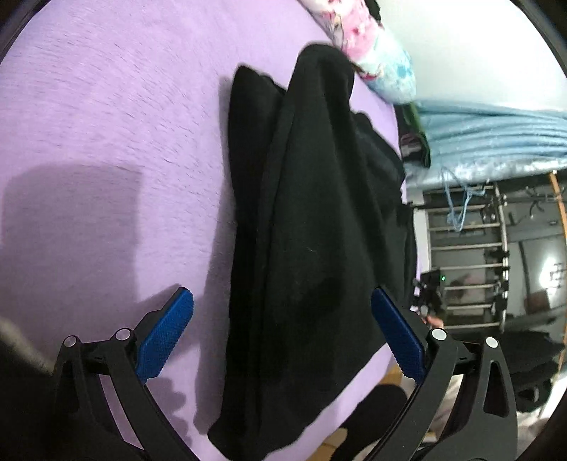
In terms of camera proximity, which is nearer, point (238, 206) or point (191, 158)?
point (191, 158)

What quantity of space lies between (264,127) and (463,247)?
4.897 ft

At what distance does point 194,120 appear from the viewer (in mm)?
132

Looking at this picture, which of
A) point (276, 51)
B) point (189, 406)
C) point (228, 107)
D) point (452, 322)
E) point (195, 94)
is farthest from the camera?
point (452, 322)

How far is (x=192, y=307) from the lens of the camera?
11.0cm

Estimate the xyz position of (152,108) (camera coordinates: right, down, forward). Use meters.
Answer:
(-0.082, -0.079, 0.106)

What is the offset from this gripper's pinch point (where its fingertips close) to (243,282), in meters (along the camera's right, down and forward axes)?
(-0.025, 0.000, 0.015)

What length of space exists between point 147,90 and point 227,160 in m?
0.082

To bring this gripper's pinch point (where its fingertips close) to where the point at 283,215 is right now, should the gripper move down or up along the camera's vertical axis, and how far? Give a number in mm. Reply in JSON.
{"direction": "up", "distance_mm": 44}

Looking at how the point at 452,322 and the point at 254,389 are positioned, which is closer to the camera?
the point at 254,389

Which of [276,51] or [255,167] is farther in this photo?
[276,51]

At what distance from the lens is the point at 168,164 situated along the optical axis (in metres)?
0.117

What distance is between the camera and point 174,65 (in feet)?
0.376

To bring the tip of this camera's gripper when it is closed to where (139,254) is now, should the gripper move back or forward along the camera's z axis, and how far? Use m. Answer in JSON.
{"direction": "back", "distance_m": 0.030}

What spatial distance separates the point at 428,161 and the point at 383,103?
1.538 ft

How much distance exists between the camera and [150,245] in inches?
4.18

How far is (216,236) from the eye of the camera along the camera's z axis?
144 mm

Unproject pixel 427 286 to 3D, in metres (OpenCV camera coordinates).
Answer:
(0.370, 0.137, 0.443)

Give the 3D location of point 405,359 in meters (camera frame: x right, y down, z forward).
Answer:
(0.051, 0.052, 0.066)

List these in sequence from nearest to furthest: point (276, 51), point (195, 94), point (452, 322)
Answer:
point (195, 94), point (276, 51), point (452, 322)

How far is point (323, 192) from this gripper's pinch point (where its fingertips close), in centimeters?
6.6

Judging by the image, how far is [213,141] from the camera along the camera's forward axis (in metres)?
0.145

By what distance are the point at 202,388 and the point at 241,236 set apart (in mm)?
115

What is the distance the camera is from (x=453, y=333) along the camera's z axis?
935 millimetres

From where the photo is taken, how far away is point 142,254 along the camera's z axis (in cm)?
10.2

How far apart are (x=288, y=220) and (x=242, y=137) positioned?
0.071 m

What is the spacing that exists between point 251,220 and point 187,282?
0.191ft
